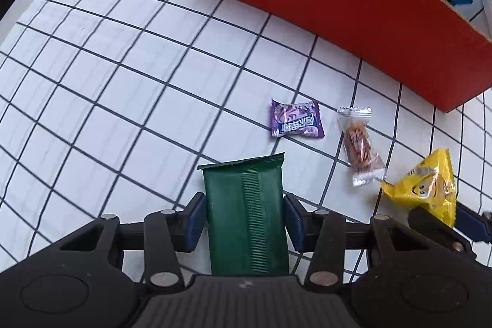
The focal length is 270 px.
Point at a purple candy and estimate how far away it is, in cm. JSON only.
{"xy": [300, 117], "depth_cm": 19.7}
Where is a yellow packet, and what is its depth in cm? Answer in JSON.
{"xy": [427, 186], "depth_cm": 15.0}
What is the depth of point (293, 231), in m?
0.123
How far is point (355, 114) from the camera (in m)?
0.206
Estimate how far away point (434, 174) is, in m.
0.152
